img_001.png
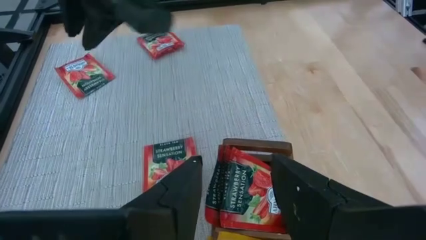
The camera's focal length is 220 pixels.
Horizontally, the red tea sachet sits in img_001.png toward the left.
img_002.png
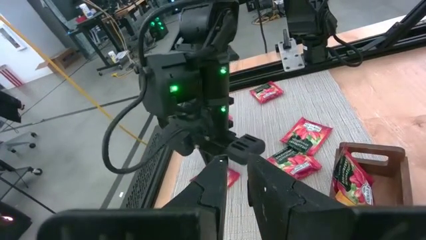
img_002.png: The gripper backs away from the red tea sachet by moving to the left.
